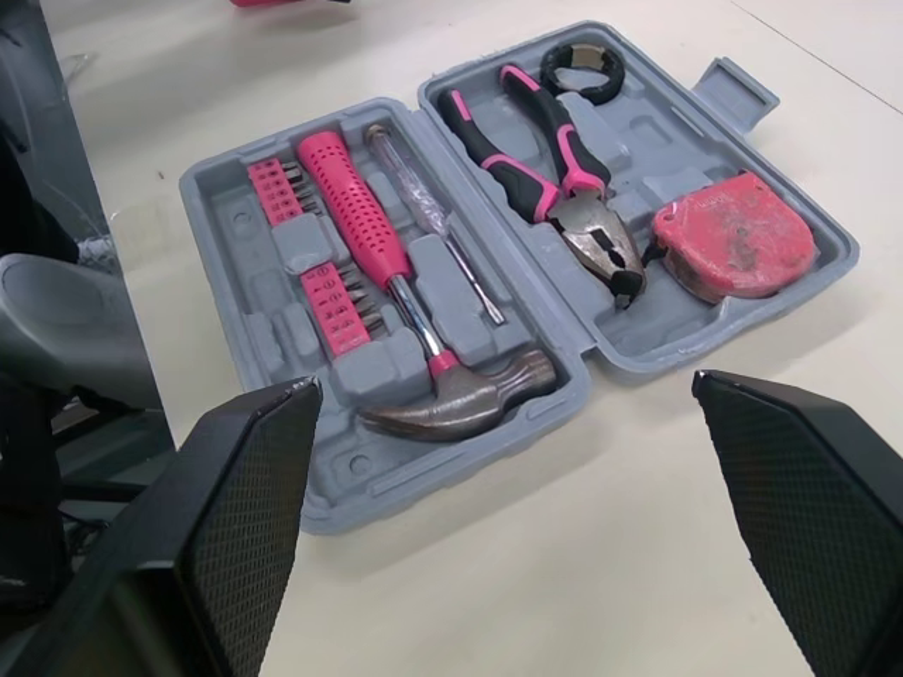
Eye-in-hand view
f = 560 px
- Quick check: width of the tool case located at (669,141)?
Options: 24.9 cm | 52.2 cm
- 24.9 cm
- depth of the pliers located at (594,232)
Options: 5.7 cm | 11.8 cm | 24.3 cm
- 24.3 cm
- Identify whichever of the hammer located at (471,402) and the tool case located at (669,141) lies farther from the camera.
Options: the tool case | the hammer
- the tool case
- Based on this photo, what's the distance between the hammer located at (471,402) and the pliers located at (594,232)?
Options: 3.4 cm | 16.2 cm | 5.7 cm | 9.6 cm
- 9.6 cm
